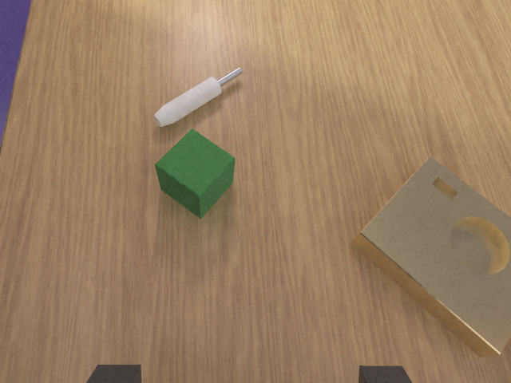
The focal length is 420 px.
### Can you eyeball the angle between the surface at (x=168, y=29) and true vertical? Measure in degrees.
90 deg

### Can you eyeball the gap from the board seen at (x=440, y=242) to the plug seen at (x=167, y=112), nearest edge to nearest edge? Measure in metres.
0.103 m

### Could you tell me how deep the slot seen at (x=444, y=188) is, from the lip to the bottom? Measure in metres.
0.004 m

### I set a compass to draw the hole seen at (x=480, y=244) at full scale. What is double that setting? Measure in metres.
0.027 m

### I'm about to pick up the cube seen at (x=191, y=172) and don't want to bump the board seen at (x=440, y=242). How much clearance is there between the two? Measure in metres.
0.063 m

